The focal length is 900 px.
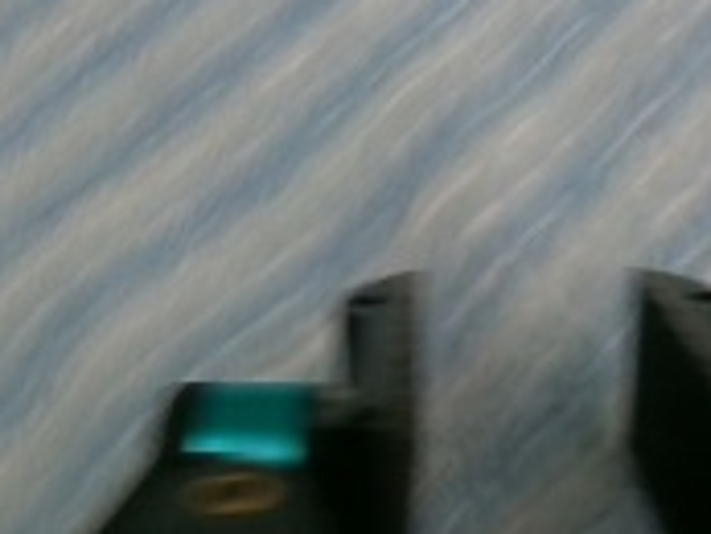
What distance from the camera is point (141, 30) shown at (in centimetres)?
15.2

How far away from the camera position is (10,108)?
0.483ft

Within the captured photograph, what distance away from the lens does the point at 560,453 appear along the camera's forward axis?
107mm

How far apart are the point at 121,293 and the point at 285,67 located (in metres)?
0.045

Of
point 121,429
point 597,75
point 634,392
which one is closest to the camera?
point 634,392

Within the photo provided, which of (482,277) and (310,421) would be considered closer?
(310,421)

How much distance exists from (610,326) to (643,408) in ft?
0.087

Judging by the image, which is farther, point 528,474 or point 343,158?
point 343,158

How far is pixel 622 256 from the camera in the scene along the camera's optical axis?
0.121m

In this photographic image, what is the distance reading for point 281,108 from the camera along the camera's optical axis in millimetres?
141

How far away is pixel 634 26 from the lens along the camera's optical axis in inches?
5.59

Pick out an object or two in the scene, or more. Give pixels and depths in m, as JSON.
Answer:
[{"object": "towel", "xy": [182, 71], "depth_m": 0.146}]

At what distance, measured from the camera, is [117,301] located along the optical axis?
4.98 inches

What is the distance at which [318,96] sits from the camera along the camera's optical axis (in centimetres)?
14.1

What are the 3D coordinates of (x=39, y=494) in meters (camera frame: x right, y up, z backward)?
(-0.039, -0.028, -0.113)

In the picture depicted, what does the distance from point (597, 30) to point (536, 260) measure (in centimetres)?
4.5

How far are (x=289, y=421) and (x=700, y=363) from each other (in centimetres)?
3.6

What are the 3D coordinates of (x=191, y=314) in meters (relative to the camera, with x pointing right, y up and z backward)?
(-0.022, -0.007, -0.124)
